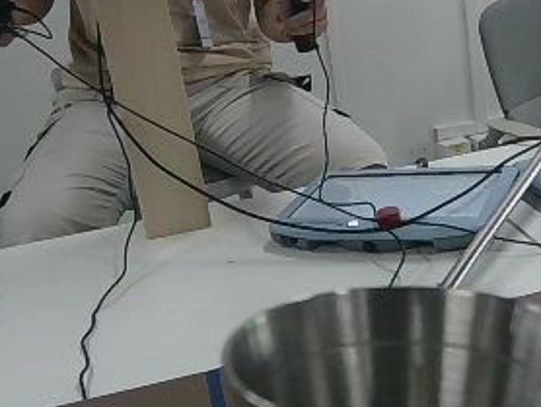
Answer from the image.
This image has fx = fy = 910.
At what distance from the camera does point (104, 127) appear, in m?
Answer:
1.6 meters
What's the camera depth reading for point (425, 133), in m?
Answer:
2.8 meters
Give me the depth of point (82, 168). (Unit: m)
Answer:
1.5 meters
Given point (37, 145) and point (446, 102), return the one farther from the camera.
Answer:
Point (446, 102)
Is it more than 1 meter from the camera to point (234, 185)?
Answer:
Yes
Point (166, 390) — depth, in m?
Answer:
0.7 meters
